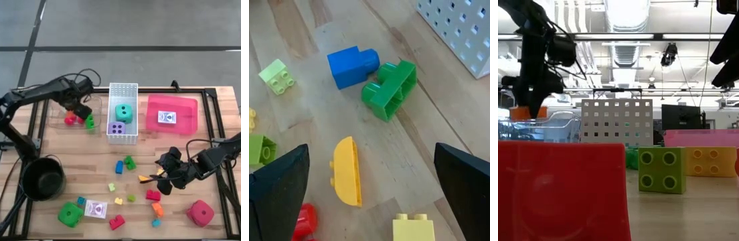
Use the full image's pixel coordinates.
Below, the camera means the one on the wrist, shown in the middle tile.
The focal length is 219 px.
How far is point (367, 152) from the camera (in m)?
0.237
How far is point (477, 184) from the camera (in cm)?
7.5
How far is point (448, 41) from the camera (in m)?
0.270
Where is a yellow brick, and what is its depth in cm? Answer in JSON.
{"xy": [345, 171], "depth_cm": 20.0}
